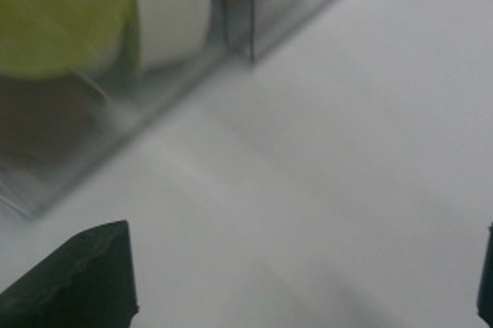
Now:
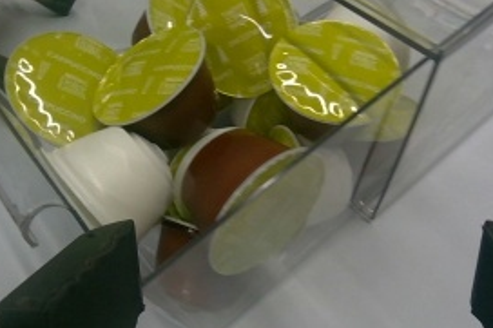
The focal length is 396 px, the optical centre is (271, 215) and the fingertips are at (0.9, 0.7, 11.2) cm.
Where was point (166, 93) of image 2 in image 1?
out of view
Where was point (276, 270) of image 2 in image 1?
[121, 122]
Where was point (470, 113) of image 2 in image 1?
out of view
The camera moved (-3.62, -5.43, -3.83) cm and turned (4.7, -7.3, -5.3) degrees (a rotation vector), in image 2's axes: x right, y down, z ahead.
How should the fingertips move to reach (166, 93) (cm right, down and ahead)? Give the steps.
Match in image 1: out of view, so can't triangulate
Estimated depth ≈ 14.3 cm
Right of the camera = (x − centre x) × depth ÷ focal length = (166 − 271) × 14.3 ÷ 396 = -3.8 cm
Down from the camera = (y − centre y) × depth ÷ focal length = (93 − 215) × 14.3 ÷ 396 = -4.4 cm
From the fingertips = (right, down, depth) − fingertips = (-3.8, -4.4, 14.3) − (0.9, 0.7, 11.2) = (-4.7, -5.1, 3.1) cm
Between the fingers? no
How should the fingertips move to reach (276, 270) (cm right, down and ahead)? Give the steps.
Match in image 1: (121, 122)
Lens distortion: small
Without the rotation = (121, 122) rotated by (-4.7, 7.3, 5.3) degrees = (185, 148)
Shift in y = 148 − 270 = -122 px
Pixels from centre = 148 − 215 = -67 px
Depth = (focal length × move down − pixels from centre × move ahead) ÷ shift = (396 × (-5.43) − (-67) × (-3.83)) ÷ (-122) = (-2150.28 − 256.61) ÷ (-122) = -2406.89 ÷ (-122) = 19.7 cm
Right of the camera = (x − centre x) × depth ÷ focal length = (276 − 271) × 19.7 ÷ 396 = 0.2 cm
Down from the camera = (y − centre y) × depth ÷ focal length = (270 − 215) × 19.7 ÷ 396 = 2.7 cm
From the fingertips = (right, down, depth) − fingertips = (0.2, 2.7, 19.7) − (0.9, 0.7, 11.2) = (-0.7, 2.0, 8.5) cm
Between the fingers? no
